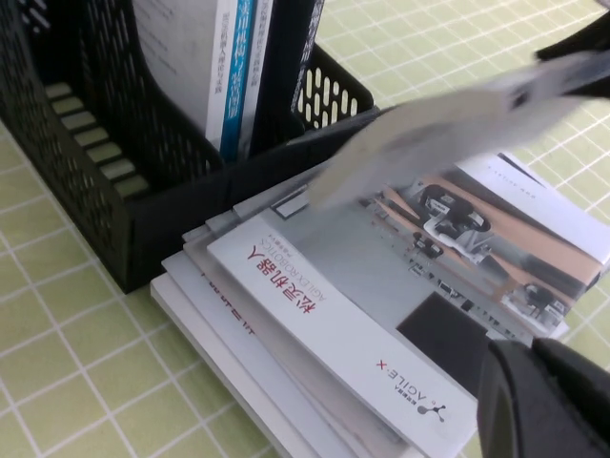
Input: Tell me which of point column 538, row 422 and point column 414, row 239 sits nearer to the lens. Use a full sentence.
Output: Between point column 538, row 422 and point column 414, row 239, the one closer to the camera is point column 538, row 422.
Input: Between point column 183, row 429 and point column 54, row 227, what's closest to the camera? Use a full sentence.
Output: In the comparison between point column 183, row 429 and point column 54, row 227, the closer to the camera is point column 183, row 429.
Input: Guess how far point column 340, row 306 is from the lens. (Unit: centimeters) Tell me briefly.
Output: The scene depth at point column 340, row 306 is 38.4 cm.
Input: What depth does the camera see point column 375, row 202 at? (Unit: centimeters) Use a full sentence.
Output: Point column 375, row 202 has a depth from the camera of 45.5 cm.
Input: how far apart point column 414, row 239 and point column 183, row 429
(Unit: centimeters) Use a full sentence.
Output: Measured in 3D, the distance from point column 414, row 239 to point column 183, row 429 is 21.5 cm.
